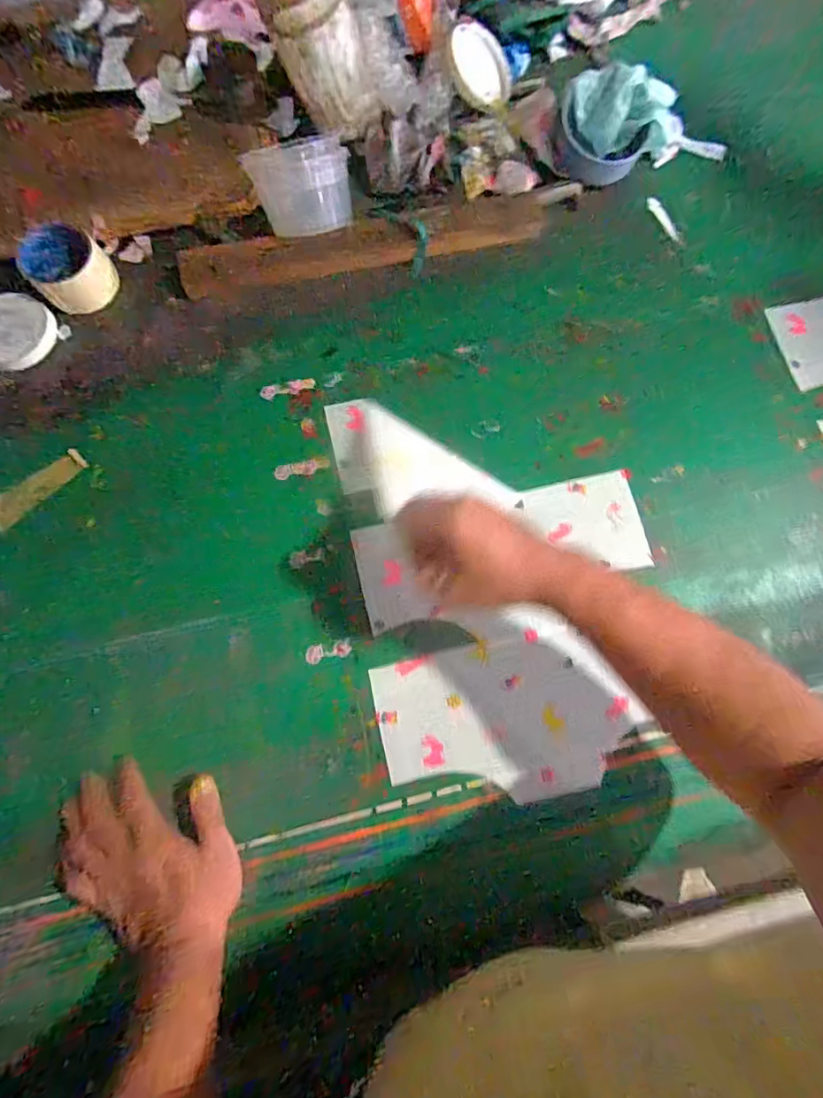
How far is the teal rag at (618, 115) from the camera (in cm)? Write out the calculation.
Edge pixels: (569, 100), (677, 100)
Physical span ≈ 13.4 cm
Span in the image = 677 − 569 = 108 px
Focal length ≈ 530 px
Distance from the camera = focal length × physical span ÷ span in the image = 530 × 13.4 ÷ 108 = 65.8 cm
